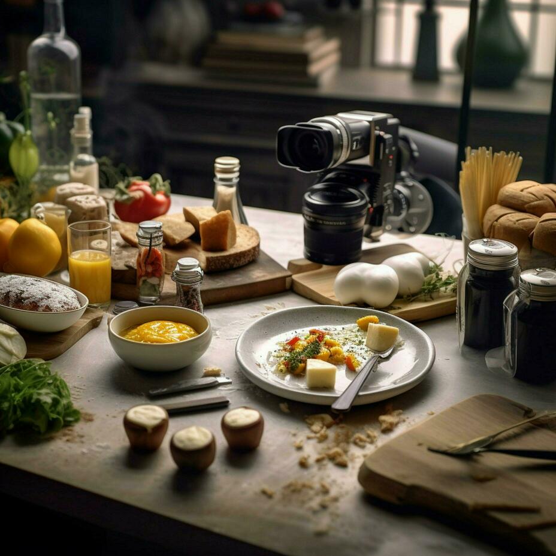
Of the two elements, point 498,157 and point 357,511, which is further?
point 498,157

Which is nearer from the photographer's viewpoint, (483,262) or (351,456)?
(351,456)

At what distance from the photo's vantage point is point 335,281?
1420 millimetres

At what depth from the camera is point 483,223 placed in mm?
1377

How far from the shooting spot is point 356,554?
810 mm

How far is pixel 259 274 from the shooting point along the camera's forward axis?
1.51 m

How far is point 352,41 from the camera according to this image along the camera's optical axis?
3607 mm

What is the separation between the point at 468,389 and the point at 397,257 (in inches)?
14.2

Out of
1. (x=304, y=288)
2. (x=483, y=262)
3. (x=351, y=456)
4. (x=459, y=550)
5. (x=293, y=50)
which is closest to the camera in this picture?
(x=459, y=550)

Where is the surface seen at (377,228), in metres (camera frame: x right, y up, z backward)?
(0.21, 0.10, -1.66)

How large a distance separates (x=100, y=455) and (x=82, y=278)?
472 mm

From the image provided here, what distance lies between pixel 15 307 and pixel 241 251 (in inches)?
18.2

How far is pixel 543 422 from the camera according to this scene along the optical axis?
1.03 metres

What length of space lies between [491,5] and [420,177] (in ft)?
4.40

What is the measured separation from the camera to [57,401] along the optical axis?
1030mm

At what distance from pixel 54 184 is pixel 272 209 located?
151 centimetres

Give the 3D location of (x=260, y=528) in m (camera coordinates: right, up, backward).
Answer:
(-0.02, -0.27, -0.84)

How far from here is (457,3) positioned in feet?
11.7

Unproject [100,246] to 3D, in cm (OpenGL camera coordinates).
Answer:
(-32, 6, -141)

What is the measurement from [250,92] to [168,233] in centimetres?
177

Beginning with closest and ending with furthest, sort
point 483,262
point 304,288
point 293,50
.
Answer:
point 483,262 → point 304,288 → point 293,50

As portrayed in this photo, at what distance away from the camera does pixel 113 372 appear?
1.18 metres

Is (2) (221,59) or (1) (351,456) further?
(2) (221,59)
